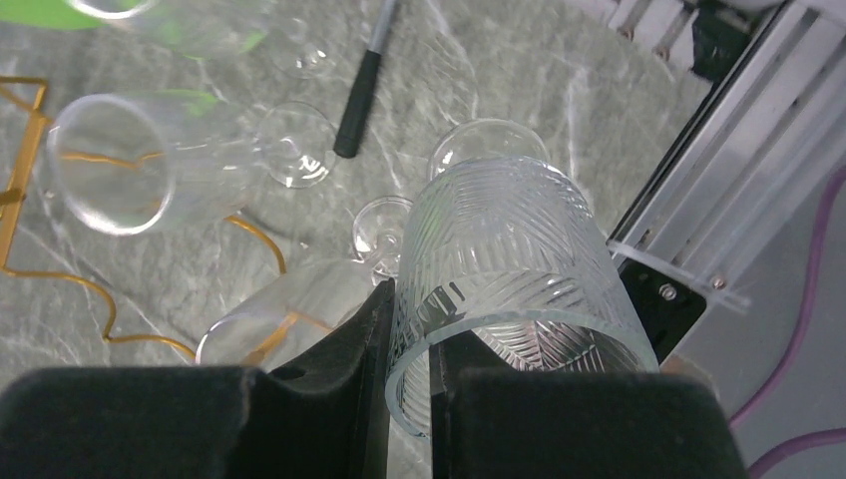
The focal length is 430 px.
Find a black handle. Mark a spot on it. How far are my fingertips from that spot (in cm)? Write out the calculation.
Where the fingertips would meet: pixel (414, 292), depth ≈ 14.9 cm
Black handle: pixel (353, 122), depth ≈ 33.1 cm
Ahead = object depth - fingertip depth = 33.1 - 14.9 = 18.2 cm
Right of the fingertips ≈ -5.3 cm
Down from the fingertips ≈ -10.7 cm
Total distance = sqrt(ahead^2 + right^2 + down^2) = sqrt(18.2^2 + (-5.3)^2 + (-10.7)^2) = 21.8 cm
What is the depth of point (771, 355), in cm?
33.7
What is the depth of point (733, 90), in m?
0.296
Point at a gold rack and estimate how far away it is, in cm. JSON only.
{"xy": [13, 197], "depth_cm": 34.3}
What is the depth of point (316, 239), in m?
0.370
